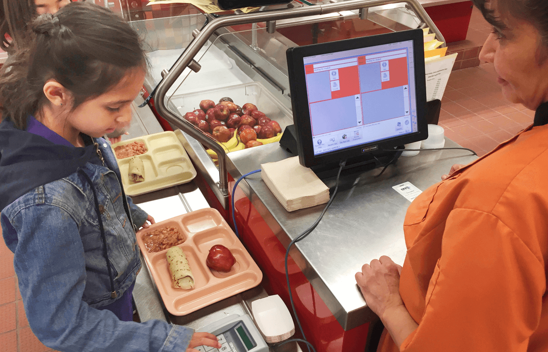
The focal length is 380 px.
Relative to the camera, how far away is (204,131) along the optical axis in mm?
1917

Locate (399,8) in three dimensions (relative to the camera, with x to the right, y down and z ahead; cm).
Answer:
(63, -83, 190)

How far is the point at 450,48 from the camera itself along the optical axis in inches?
205

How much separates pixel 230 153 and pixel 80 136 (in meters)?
0.56

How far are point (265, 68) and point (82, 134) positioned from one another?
48.1 inches

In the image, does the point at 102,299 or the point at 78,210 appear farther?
the point at 102,299

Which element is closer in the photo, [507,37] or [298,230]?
[507,37]

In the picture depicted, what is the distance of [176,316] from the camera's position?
1.26 meters

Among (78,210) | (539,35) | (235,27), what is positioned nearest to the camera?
(539,35)

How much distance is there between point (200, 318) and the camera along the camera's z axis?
1263 mm

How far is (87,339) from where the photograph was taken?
3.03ft

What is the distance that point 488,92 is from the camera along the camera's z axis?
4778 millimetres

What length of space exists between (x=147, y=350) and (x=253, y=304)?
14.2 inches

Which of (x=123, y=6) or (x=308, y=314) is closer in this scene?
(x=308, y=314)

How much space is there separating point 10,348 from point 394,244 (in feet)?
6.82

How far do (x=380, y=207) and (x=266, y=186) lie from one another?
0.38 m

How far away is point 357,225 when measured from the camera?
3.81ft

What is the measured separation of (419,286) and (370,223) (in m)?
0.36

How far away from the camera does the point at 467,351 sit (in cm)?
68

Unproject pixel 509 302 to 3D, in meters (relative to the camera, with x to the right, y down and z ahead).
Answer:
(0.38, 0.20, 0.61)

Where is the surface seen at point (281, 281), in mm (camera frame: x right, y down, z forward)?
(25, 360, 1298)

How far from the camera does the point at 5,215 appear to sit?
848 millimetres

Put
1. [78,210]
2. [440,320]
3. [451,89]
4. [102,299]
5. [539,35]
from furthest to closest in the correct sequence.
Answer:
1. [451,89]
2. [102,299]
3. [78,210]
4. [440,320]
5. [539,35]
